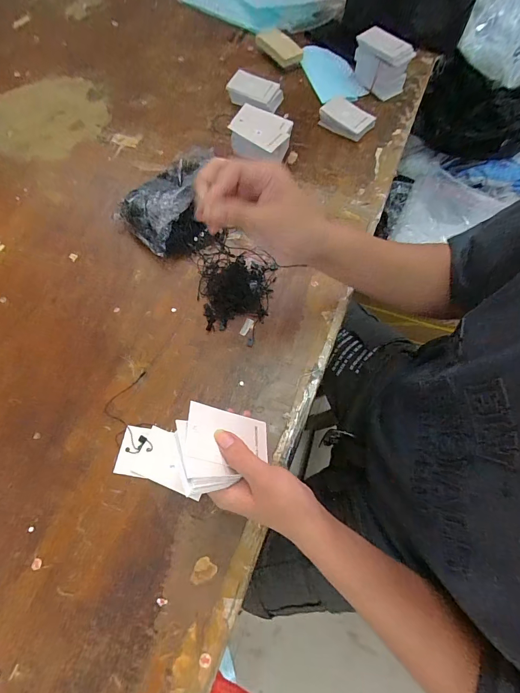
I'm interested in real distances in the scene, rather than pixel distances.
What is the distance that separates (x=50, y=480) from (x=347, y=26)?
89.0cm

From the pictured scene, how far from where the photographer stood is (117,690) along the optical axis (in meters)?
0.29

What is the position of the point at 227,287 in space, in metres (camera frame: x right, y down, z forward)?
(-0.042, -0.077, 0.443)

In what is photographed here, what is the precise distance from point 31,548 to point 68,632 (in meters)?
0.08

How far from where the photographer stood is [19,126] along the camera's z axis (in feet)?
1.86

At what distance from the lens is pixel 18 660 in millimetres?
302

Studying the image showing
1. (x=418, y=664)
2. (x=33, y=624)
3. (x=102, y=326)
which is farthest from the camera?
(x=102, y=326)

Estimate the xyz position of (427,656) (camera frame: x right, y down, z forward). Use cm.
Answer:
(13.8, 25.5, 27.8)

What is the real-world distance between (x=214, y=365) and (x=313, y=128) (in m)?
0.47

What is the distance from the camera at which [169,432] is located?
376 millimetres

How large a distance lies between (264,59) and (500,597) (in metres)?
0.84

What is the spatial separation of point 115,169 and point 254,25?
45.5 centimetres

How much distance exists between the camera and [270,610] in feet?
1.63

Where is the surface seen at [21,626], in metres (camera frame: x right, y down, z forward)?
(-0.219, 0.257, 0.311)

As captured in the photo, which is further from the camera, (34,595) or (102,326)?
(102,326)

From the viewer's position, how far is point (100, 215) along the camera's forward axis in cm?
49.9

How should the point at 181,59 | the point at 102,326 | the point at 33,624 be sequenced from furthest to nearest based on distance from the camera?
the point at 181,59 > the point at 102,326 > the point at 33,624

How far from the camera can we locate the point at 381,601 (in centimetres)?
28.7

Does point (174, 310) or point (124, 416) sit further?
point (174, 310)

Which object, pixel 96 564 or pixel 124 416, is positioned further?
pixel 124 416

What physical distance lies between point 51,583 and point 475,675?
375 millimetres

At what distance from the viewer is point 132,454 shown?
0.37m

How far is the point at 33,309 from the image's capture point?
1.450ft
